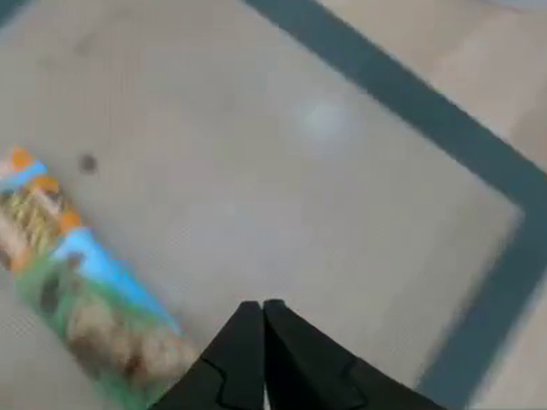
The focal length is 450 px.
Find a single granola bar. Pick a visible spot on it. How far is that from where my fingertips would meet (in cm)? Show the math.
Where the fingertips would meet: pixel (258, 314), depth ≈ 11.0 cm
Single granola bar: pixel (64, 276), depth ≈ 16.7 cm
Forward = object depth − fingertip depth = 16.7 − 11.0 = 5.7 cm
Right of the fingertips ≈ -6.7 cm
Down from the fingertips ≈ -0.4 cm
Straight-line distance = √(forward² + right² + down²) = √(5.7² + (-6.7)² + (-0.4)²) = 8.8 cm
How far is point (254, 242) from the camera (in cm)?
19.7
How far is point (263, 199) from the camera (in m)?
0.202
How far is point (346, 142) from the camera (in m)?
0.212
